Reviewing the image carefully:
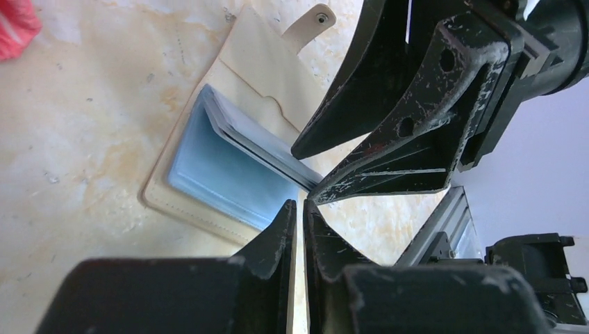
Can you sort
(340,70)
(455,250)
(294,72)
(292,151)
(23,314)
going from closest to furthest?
(23,314) < (340,70) < (292,151) < (294,72) < (455,250)

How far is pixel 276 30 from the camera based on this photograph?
260mm

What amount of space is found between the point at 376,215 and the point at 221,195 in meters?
0.20

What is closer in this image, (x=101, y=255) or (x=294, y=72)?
(x=101, y=255)

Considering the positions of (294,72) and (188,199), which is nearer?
(188,199)

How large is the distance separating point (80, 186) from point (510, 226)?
721 mm

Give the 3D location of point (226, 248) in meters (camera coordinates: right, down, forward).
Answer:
(-0.044, 0.049, 0.182)

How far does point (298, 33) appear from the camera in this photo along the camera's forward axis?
262 mm

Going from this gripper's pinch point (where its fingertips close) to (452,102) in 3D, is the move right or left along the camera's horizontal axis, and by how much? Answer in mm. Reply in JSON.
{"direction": "right", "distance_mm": 56}

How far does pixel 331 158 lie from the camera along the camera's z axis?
11.28 inches

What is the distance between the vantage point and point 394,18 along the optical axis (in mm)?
141

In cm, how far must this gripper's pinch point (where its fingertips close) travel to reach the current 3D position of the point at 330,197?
3.6

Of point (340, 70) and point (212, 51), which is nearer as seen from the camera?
point (340, 70)

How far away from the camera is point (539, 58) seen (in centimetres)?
9.7

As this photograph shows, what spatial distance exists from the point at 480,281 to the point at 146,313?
1.39 inches

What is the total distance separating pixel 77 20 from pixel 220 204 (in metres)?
0.12

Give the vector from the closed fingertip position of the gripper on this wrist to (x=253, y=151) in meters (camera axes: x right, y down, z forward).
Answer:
(-0.024, -0.028, 0.010)

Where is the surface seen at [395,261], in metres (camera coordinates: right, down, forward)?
(0.111, 0.109, 0.346)

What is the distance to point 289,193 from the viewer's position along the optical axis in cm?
22.9

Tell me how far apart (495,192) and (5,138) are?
2.350 ft

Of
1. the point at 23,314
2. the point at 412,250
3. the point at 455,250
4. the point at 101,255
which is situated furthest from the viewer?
the point at 455,250

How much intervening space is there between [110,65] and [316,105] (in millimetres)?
174

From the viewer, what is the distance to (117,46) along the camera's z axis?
15.6 centimetres

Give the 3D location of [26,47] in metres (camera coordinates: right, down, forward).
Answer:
(-0.116, -0.051, 0.127)

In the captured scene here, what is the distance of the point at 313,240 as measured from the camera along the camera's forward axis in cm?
9.3

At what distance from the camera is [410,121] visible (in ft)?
0.42

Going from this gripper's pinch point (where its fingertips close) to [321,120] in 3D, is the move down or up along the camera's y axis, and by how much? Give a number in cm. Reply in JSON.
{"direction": "up", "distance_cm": 4.7}
